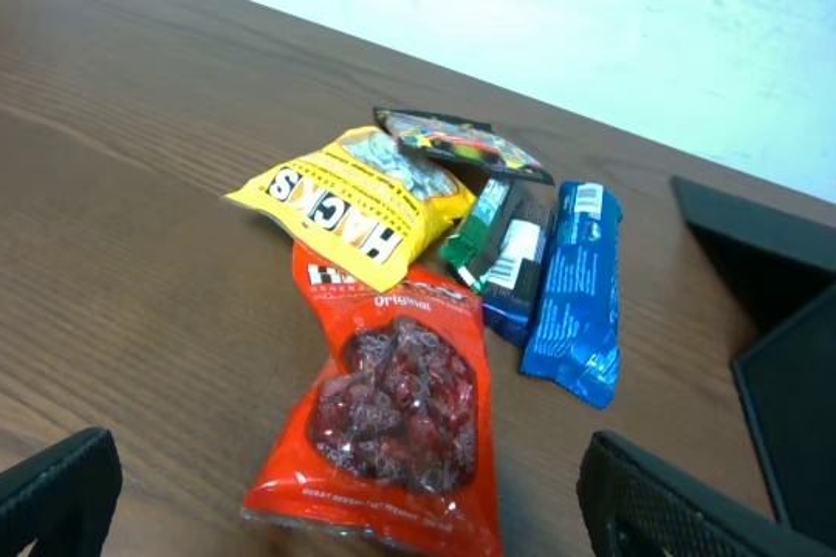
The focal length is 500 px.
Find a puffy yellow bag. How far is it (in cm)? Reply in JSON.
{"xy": [364, 200], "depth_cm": 28.9}
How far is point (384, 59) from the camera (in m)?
0.564
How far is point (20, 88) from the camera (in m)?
0.393
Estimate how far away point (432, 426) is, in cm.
21.5
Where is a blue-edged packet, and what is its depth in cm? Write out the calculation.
Position in the image: (570, 353)
Edge pixels: (544, 284), (618, 300)
Size in pixels = sqrt((618 - 544)^2 + (300 - 284)^2) = 76 px
Real size ≈ 4.2 cm
Distance = focal length * real size / size in pixels = 500 * 4.2 / 76 = 27.6 cm
